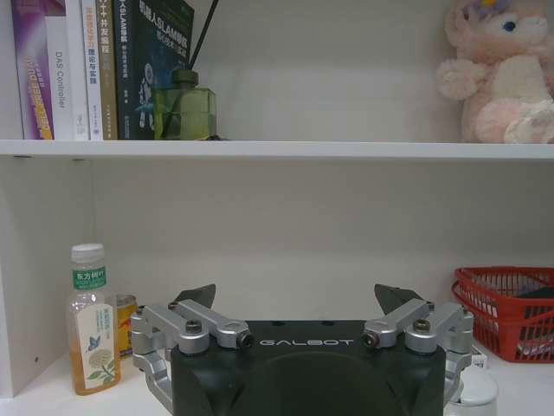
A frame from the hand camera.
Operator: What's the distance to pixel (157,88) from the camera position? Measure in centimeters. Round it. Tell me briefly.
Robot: It's 52 cm away.
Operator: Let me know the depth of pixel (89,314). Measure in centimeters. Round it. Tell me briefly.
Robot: I'd say 46 cm.
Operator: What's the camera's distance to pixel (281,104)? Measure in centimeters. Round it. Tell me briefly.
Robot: Maybe 65 cm.
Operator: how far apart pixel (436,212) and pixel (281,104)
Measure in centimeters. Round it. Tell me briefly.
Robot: 37 cm or so.
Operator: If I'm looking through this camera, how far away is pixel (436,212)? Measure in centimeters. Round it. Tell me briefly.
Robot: Roughly 68 cm.
